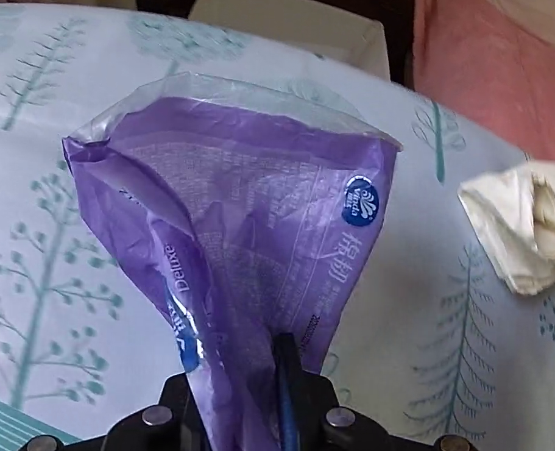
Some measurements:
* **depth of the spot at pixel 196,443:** 68 mm
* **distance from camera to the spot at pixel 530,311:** 185 mm
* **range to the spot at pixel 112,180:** 85 mm
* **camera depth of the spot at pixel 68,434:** 119 mm
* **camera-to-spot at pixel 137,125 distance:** 91 mm
